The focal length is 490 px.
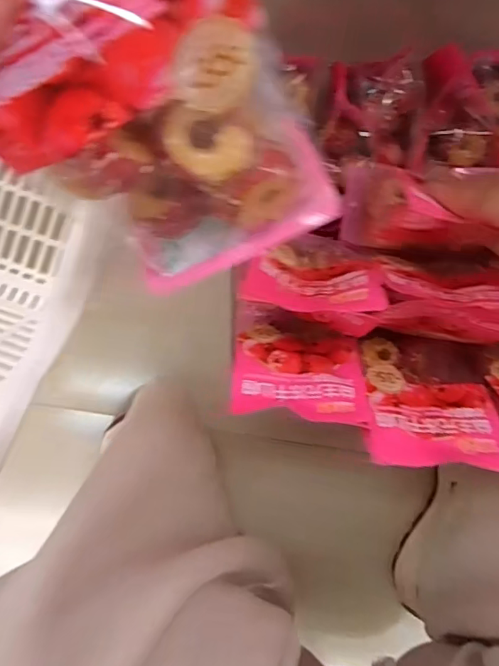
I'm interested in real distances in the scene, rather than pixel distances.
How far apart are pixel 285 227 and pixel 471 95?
270 mm

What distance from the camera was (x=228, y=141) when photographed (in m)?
0.140

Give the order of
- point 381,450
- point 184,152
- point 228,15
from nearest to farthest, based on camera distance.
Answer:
point 228,15, point 184,152, point 381,450

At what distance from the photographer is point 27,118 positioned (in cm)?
11.5

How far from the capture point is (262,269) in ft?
0.922

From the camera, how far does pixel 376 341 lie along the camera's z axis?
359 millimetres

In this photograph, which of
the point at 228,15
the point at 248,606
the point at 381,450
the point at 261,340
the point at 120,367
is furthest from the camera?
the point at 120,367

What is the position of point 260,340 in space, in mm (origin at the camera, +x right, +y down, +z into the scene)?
(7, 1, 334)

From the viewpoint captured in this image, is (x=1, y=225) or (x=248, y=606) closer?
(x=248, y=606)

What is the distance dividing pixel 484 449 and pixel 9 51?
298 millimetres

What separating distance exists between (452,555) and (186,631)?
12.00 inches

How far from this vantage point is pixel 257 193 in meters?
0.162

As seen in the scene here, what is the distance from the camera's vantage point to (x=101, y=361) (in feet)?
1.676

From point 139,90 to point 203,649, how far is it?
182 mm

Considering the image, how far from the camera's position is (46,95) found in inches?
4.45

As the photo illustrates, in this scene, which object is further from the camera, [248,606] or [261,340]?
[261,340]

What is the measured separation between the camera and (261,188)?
160mm

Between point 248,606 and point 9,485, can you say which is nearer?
point 248,606

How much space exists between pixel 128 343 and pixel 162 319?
0.138ft

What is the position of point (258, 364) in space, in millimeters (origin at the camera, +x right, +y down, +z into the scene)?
(6, 16, 318)

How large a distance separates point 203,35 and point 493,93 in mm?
339

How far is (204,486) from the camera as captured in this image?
0.409m

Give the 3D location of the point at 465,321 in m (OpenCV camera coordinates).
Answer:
(0.124, -0.010, 0.291)
